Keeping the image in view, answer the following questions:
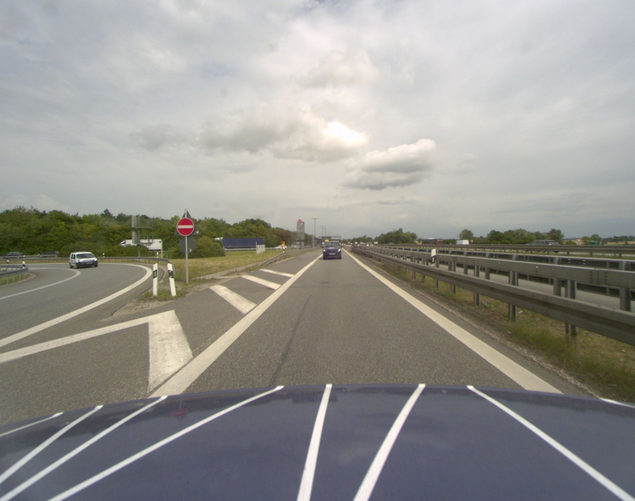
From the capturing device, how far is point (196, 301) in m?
8.53

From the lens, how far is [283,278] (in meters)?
13.2

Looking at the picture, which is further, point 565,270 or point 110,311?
point 110,311

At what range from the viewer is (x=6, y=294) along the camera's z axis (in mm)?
13703

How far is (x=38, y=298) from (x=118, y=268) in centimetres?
1766

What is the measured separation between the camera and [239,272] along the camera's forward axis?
57.2 feet

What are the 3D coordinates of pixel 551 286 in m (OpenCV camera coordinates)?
(3.40, 0.52, 3.83)

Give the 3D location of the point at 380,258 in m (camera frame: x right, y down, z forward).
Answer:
(4.28, 0.54, 18.38)

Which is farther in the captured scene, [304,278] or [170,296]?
[304,278]

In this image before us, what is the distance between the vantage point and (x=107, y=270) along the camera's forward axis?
26.1 meters

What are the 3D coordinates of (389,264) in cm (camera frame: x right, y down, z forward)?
(460, 92, 1729)

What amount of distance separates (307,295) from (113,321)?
4.96 meters

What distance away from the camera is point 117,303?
29.5 ft

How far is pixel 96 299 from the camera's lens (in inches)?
394

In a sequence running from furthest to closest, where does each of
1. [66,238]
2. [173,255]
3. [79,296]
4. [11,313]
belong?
1. [66,238]
2. [173,255]
3. [79,296]
4. [11,313]

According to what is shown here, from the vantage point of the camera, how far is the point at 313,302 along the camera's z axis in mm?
7836

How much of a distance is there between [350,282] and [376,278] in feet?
4.68

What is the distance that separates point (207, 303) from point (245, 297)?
3.73 feet

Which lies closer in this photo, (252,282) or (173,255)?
(252,282)

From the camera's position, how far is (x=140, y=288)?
39.6 feet

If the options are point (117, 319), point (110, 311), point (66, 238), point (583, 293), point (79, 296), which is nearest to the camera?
point (583, 293)

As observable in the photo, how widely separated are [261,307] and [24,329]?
16.9 ft

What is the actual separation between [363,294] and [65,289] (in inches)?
570
